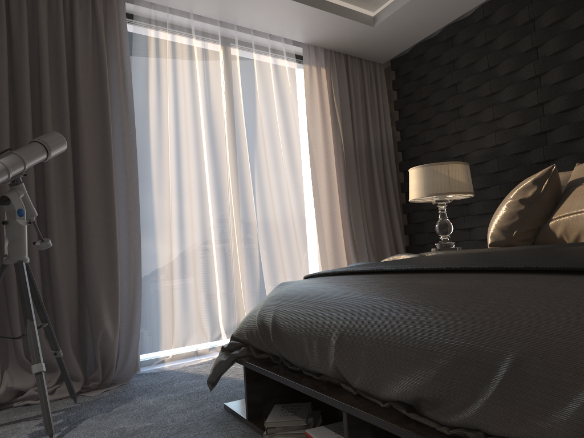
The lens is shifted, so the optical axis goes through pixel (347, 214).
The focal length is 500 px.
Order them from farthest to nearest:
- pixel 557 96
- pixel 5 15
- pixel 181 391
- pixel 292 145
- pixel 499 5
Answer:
pixel 292 145 → pixel 499 5 → pixel 557 96 → pixel 5 15 → pixel 181 391

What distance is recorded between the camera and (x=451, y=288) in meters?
1.28

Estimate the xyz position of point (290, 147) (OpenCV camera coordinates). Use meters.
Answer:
(-0.47, -0.55, 4.18)

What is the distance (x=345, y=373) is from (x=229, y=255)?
2.39 m

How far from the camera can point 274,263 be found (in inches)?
155

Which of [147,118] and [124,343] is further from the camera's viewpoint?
[147,118]

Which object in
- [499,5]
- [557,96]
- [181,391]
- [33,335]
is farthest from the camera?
[499,5]

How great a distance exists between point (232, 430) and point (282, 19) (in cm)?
302

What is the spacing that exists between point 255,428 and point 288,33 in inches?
125

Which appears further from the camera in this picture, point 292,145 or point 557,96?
point 292,145

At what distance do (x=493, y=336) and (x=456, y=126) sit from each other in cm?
329

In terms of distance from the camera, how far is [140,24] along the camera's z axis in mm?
3447

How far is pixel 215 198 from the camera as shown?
3720 mm

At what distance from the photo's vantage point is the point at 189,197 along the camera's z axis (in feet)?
11.6

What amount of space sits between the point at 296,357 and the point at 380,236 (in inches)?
115

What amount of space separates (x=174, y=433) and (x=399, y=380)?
1.24m

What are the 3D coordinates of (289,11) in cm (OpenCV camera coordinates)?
(-43, -152, 376)

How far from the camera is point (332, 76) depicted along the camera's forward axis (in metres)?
4.51

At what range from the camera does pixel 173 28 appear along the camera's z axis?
3.60 meters

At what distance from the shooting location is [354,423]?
1385mm

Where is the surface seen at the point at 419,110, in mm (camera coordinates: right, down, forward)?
(657, -935, 4550)

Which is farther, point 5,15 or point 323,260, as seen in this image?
point 323,260

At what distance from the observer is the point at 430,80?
4.38 m
